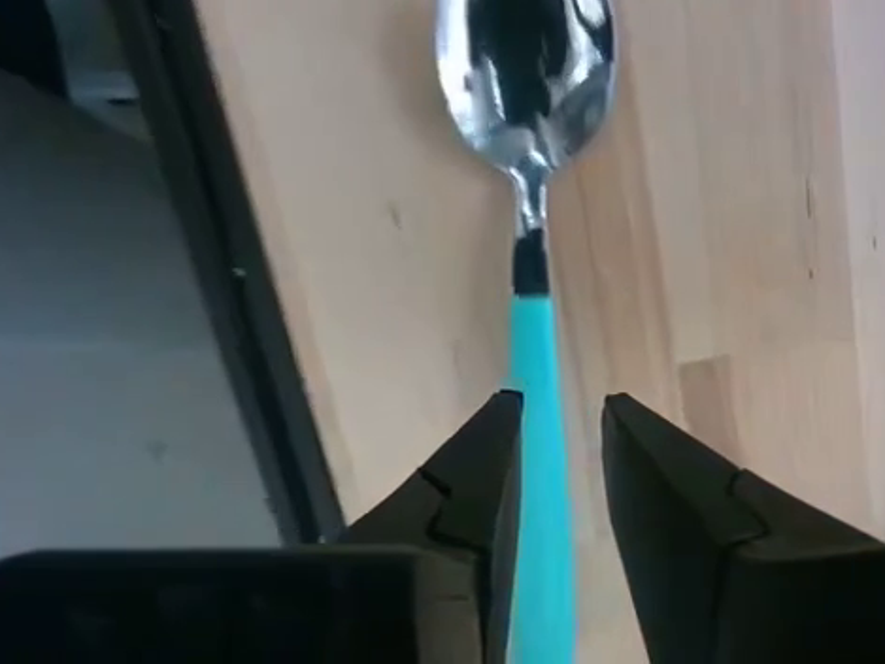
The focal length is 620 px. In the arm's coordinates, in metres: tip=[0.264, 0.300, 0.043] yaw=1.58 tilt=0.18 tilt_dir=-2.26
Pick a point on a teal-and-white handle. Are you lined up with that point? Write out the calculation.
Teal-and-white handle: pixel (542, 378)
Where the gripper would land: (581, 341)
Offset right in the image ~ -0.010 m
Offset up in the image ~ -0.007 m
Image right, in the arm's axes = (cos(yaw), sin(yaw)) = (cos(1.58), sin(1.58)) = (-0.009, 1.000)
Image up, in the arm's axes = (-sin(yaw), cos(yaw)) = (-1.000, -0.009)
Move = offset right * image right + offset up * image up = -0.010 * (-0.009, 1.000) + (-0.007) * (-1.000, -0.009) = (0.007, -0.010) m
New position = tip + move = (0.264, 0.300) + (0.007, -0.010) = (0.271, 0.290) m
Distance to move = sqrt(0.007**2 + (-0.010)**2) = 0.012 m
Lined up (within 0.02 m)? 0.012 < 0.02, so yes
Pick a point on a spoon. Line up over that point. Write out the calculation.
Spoon: pixel (525, 34)
Where the gripper would land: (581, 341)
Offset right in the image ~ -0.014 m
Offset up in the image ~ 0.073 m
Image right, in the arm's axes = (cos(yaw), sin(yaw)) = (cos(1.58), sin(1.58)) = (-0.009, 1.000)
Image up, in the arm's axes = (-sin(yaw), cos(yaw)) = (-1.000, -0.009)
Move = offset right * image right + offset up * image up = -0.014 * (-0.009, 1.000) + 0.073 * (-1.000, -0.009) = (-0.073, -0.015) m
New position = tip + move = (0.264, 0.300) + (-0.073, -0.015) = (0.191, 0.285) m
Distance to move = sqrt((-0.073)**2 + (-0.015)**2) = 0.075 m
Lined up to begin with (within 0.02 m)? 0.075 >= 0.02, so no
